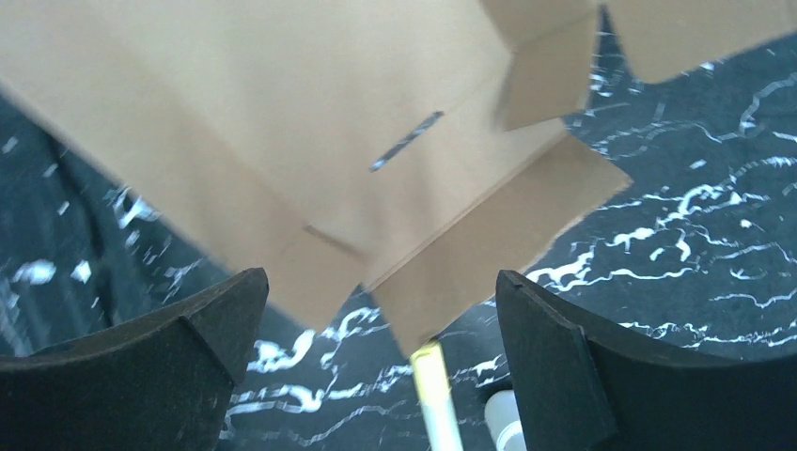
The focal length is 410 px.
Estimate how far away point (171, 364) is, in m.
0.087
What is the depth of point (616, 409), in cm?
6.9
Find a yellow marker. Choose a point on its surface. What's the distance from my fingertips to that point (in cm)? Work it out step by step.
Where the fingertips would meet: at (377, 278), depth ≈ 14.9 cm
Yellow marker: at (429, 375), depth ≈ 29.6 cm
Ahead = object depth - fingertip depth = 29.6 - 14.9 = 14.7 cm
Right of the fingertips ≈ 3.0 cm
Down from the fingertips ≈ 8.8 cm
Distance = √(ahead² + right² + down²) = √(14.7² + 3.0² + 8.8²) = 17.4 cm
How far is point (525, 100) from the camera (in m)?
0.249
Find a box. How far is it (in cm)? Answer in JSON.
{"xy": [236, 103], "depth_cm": 26.8}
